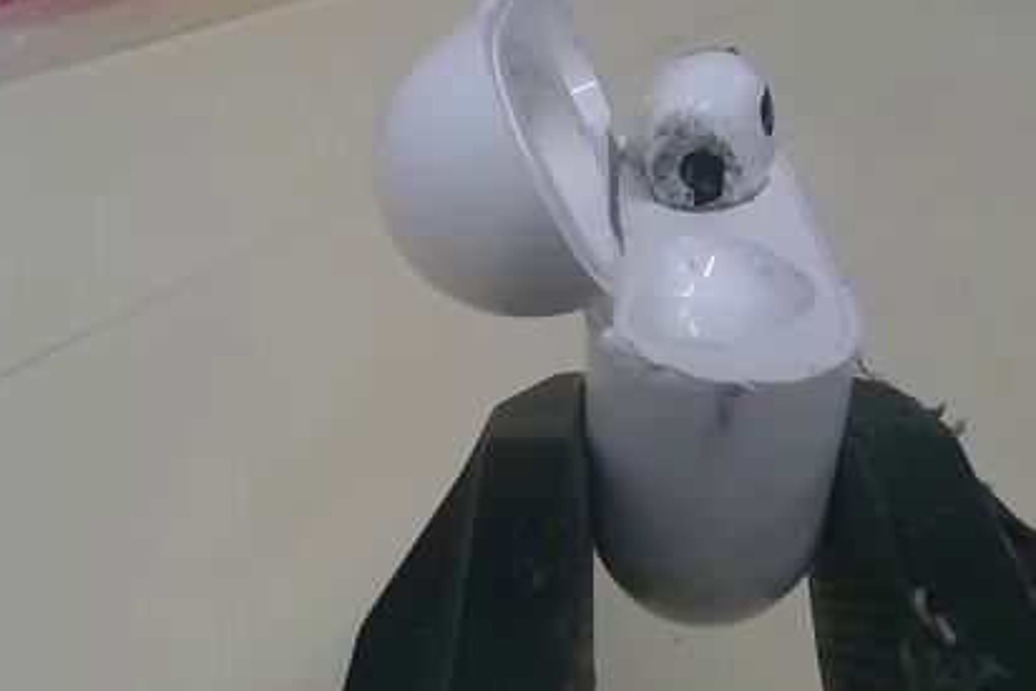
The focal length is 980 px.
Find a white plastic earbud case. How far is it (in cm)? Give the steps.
Pixel: (722, 322)
Opposite edges: (470, 19), (816, 547)
Apparent size = sqrt((816 - 470)**2 + (547 - 19)**2) = 631 px
True size ~ 4.8 cm
Depth = focal length * true size / apparent size = 980 * 4.8 / 631 = 7.5 cm
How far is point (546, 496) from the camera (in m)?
0.068
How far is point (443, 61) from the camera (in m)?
0.069
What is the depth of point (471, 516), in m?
0.067
